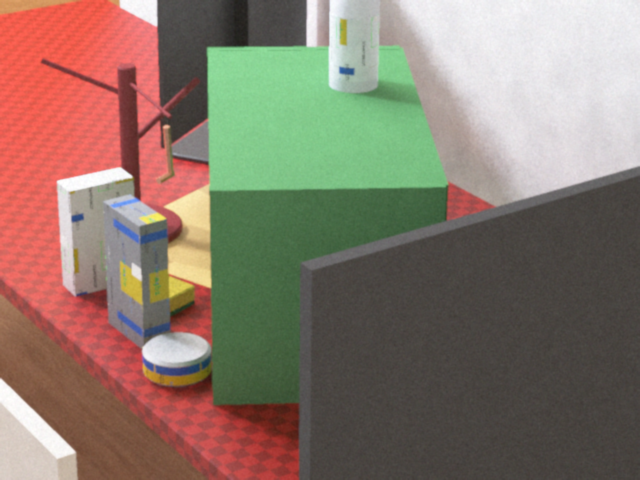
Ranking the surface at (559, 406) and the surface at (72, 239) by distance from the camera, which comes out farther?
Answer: surface at (72, 239)
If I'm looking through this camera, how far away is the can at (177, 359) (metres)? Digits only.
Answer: 2.09
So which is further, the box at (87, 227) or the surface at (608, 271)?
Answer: box at (87, 227)
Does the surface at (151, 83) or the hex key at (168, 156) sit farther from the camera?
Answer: surface at (151, 83)
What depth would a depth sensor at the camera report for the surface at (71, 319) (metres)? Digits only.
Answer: 2.26
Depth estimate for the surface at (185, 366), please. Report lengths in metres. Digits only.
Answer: 2.08
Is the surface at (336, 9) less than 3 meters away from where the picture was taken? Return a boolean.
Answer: true
